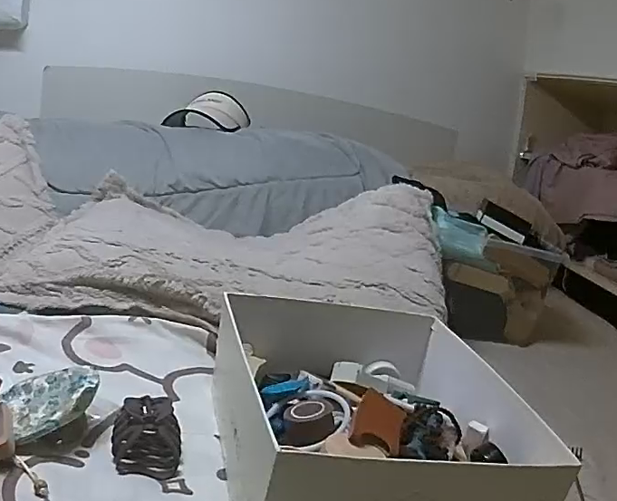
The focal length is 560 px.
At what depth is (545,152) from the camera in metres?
1.636

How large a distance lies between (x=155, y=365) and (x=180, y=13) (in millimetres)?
1079

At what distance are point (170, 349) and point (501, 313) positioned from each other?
64.9 centimetres

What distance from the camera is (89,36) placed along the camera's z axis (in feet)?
4.306

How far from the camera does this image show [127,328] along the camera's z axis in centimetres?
66.8

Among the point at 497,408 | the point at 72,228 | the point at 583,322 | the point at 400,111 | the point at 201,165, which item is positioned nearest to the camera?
the point at 497,408

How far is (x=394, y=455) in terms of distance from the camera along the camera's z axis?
439 mm

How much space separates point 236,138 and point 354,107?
485 millimetres

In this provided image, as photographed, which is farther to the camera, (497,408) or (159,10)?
(159,10)

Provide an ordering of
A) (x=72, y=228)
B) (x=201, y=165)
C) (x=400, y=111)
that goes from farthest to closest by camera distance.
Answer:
(x=400, y=111) → (x=201, y=165) → (x=72, y=228)

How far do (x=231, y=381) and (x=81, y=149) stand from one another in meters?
0.773

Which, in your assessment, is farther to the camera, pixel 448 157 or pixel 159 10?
pixel 448 157

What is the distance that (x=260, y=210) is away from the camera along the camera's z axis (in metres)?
1.144

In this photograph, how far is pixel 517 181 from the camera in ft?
5.619

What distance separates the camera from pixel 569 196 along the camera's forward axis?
145.7cm

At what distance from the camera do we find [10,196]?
35.69 inches

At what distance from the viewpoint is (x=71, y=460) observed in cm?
42.8

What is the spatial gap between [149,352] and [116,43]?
3.316ft

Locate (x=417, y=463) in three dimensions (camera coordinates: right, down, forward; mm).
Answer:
(75, 133, 342)

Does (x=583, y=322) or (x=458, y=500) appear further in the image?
(x=583, y=322)

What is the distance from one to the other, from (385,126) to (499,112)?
16.10 inches

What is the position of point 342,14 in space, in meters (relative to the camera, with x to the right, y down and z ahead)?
(0.126, -0.668, 1.490)

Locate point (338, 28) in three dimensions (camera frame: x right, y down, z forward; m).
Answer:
(0.112, -0.628, 1.499)
